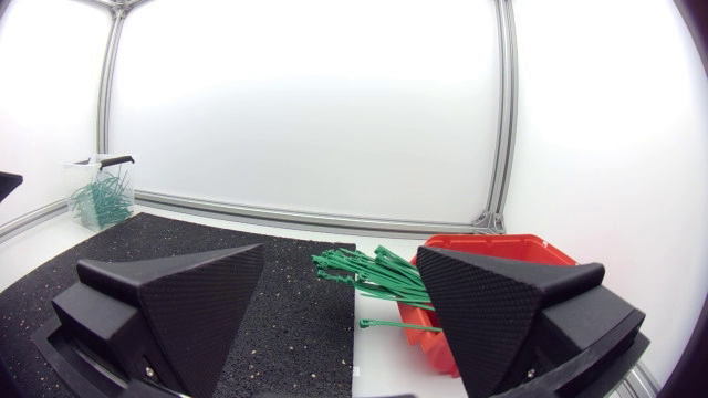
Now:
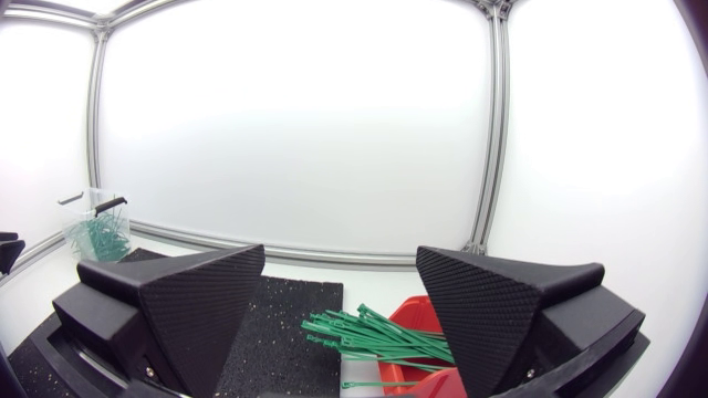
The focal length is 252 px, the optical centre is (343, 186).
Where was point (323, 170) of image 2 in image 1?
[337, 132]
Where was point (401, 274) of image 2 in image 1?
[413, 241]
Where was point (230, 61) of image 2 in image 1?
[250, 29]
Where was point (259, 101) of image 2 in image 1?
[276, 65]
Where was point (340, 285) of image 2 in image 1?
[352, 246]
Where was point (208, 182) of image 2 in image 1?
[219, 145]
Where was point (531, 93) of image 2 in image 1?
[538, 62]
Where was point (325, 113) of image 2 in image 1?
[341, 77]
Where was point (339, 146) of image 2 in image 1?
[353, 109]
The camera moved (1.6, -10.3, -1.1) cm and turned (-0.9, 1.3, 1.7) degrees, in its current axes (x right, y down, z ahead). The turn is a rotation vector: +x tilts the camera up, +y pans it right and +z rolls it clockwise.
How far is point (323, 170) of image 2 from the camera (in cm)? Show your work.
In image 1: (337, 132)
Lens distortion: small
With the camera's turn undone = (337, 132) rotated by (0.9, -1.3, -1.7) degrees = (330, 128)
Disparity in y = 128 - 170 = -42 px
Pixels from centre = 128 - 186 = -58 px
Depth = (focal length · move down - pixels from centre · move ahead) / disparity = (252 · (-10.3) - (-58) · (-1.1)) / (-42) = (-2595.6 - 63.8) / (-42) = -2659.4 / (-42) = 63.3 cm
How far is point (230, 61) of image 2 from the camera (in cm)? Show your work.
In image 1: (250, 29)
Lens distortion: too large to triangulate
Depth ≈ 55.5 cm
